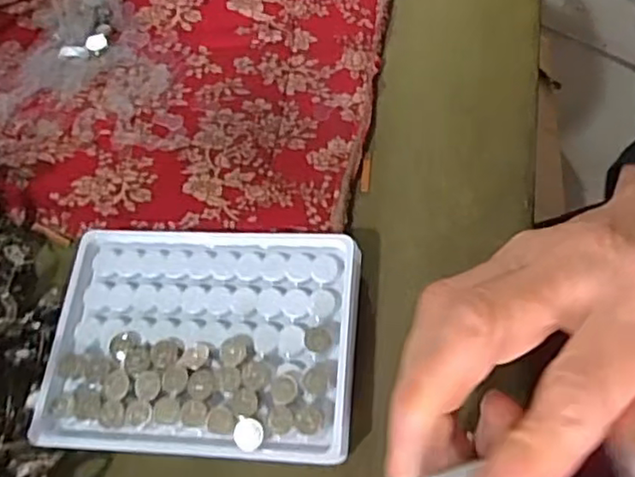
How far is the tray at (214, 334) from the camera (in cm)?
27.2
